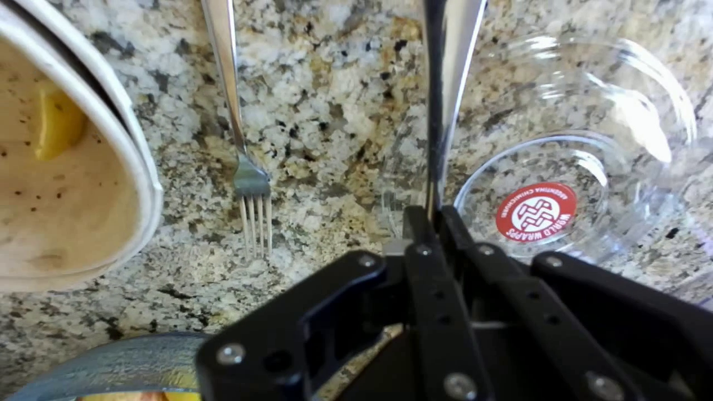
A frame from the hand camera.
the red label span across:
5 centimetres
